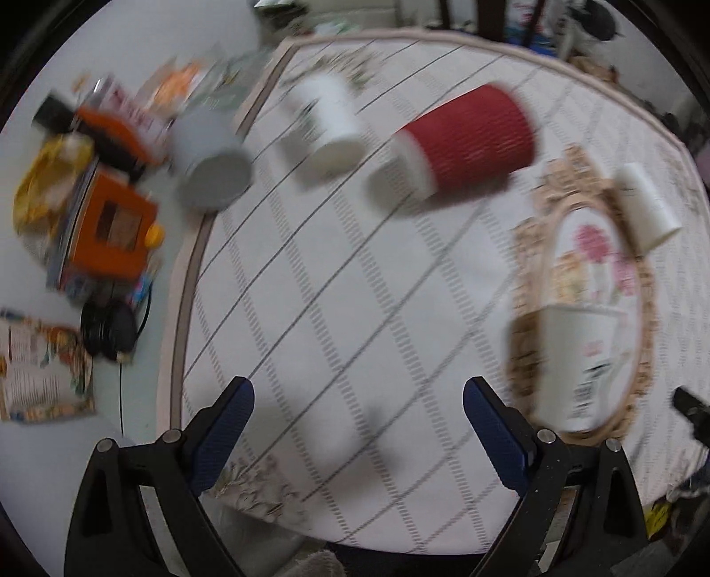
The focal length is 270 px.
How far off is the spot at pixel x=455, y=231 from whoever took this picture?
Approximately 8.4in.
Could you work out the distance between the grey cup near x=211, y=160 and the spot at pixel x=518, y=339?
Approximately 11.8in.
Is a printed white cup visible? (Y/N)
Y.
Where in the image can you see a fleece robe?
I can't answer that: there isn't a fleece robe in the photo.
Give the pixel coordinates of a red ribbed cup.
x=462, y=147
From where this photo was taken, how far away is the spot at pixel x=518, y=262?
Approximately 7.9in.
